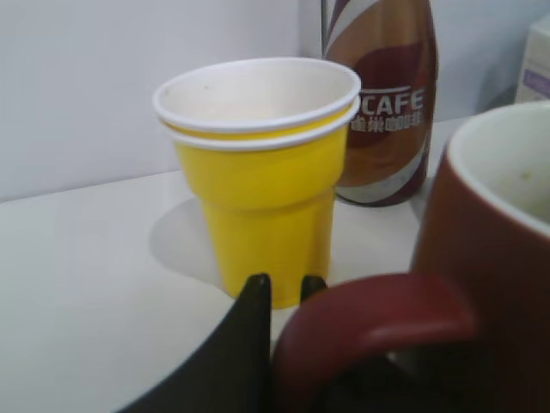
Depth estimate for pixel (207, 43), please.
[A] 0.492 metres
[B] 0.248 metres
[B] 0.248 metres
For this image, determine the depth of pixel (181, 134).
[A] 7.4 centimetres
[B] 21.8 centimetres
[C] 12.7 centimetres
[C] 12.7 centimetres
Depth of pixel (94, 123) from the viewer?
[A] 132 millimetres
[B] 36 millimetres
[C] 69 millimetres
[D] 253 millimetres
[D] 253 millimetres
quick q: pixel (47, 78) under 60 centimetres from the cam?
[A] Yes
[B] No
[A] Yes
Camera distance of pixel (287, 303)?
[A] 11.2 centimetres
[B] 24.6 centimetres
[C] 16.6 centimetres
[C] 16.6 centimetres
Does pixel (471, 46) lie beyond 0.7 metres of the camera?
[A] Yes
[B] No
[B] No
